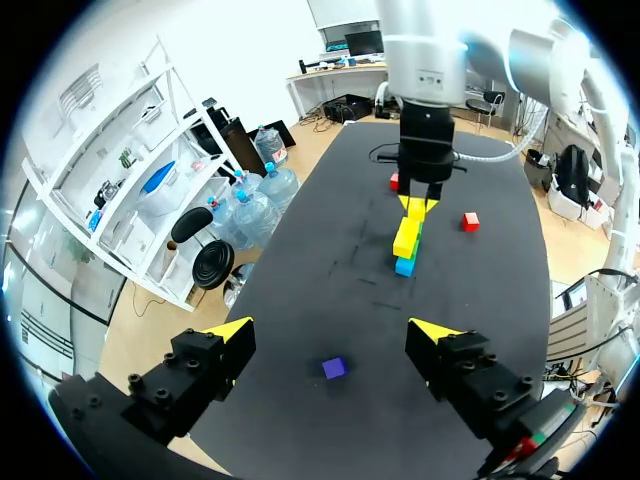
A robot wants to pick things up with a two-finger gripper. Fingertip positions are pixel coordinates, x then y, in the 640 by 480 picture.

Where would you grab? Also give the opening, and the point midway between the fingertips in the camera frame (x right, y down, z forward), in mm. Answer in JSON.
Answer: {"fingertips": [[460, 216], [479, 233]], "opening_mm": 60, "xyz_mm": [306, -43, 386]}

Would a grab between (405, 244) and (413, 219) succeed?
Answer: No

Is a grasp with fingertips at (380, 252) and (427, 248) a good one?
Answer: Yes

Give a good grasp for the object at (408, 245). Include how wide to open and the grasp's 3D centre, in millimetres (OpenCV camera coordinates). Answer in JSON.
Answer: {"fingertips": [[393, 233], [423, 236]], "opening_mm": 55, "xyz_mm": [140, -16, 355]}

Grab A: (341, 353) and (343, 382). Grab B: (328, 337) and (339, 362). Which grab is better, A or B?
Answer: A

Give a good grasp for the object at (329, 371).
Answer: [[322, 372], [352, 363]]

